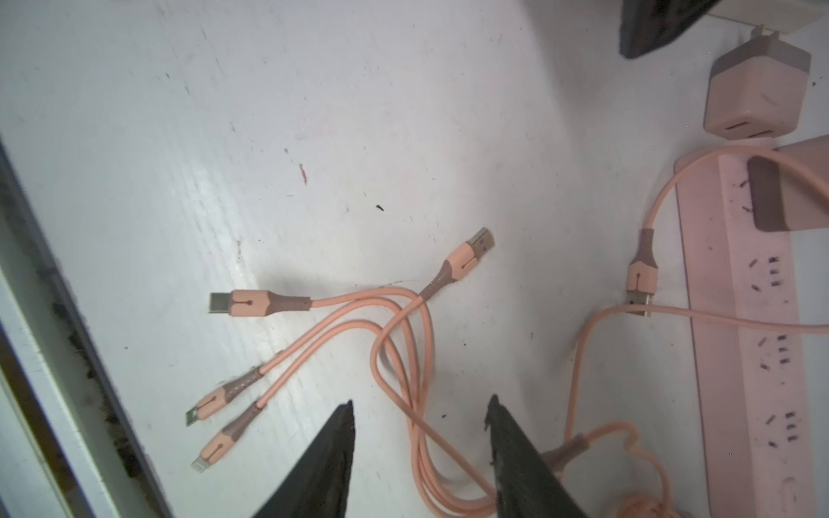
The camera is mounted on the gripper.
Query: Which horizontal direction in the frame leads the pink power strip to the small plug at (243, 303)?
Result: left
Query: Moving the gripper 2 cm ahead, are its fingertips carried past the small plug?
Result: no
